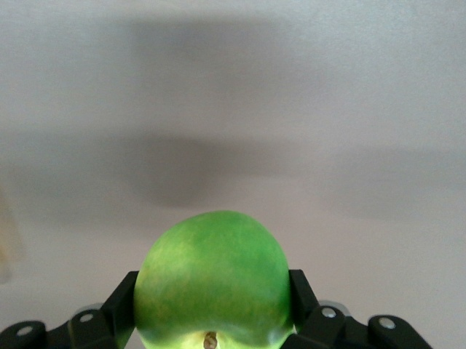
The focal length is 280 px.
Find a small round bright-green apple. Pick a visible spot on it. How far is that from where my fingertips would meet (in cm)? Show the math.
Where the fingertips would meet: at (216, 278), depth: about 16.4 cm
Small round bright-green apple: at (212, 286), depth: about 12.2 cm
Ahead = object depth - fingertip depth = 12.2 - 16.4 = -4.2 cm
Right of the fingertips: about 0.1 cm
Down from the fingertips: about -1.1 cm
Distance = sqrt(ahead^2 + right^2 + down^2) = sqrt((-4.2)^2 + 0.1^2 + (-1.1)^2) = 4.3 cm
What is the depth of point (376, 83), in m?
0.241
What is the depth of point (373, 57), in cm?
23.2
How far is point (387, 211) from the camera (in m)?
0.302
